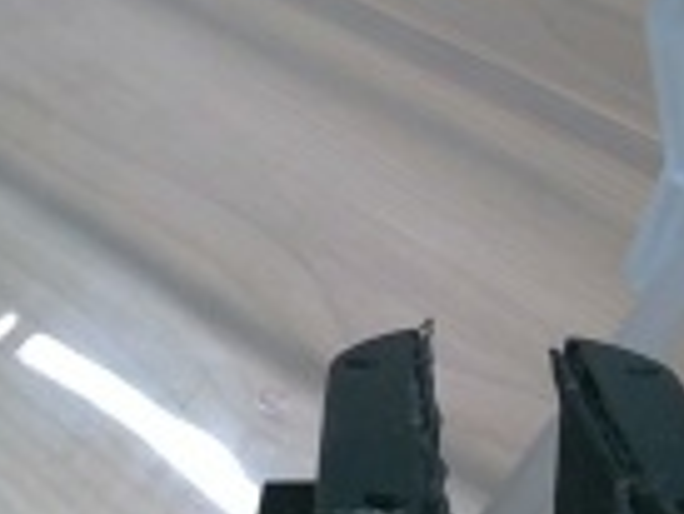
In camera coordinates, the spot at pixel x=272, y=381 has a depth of 24 centimetres.
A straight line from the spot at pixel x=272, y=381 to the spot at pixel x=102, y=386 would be 4 centimetres long.
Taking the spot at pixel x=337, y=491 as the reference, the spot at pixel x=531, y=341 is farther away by 15 centimetres.
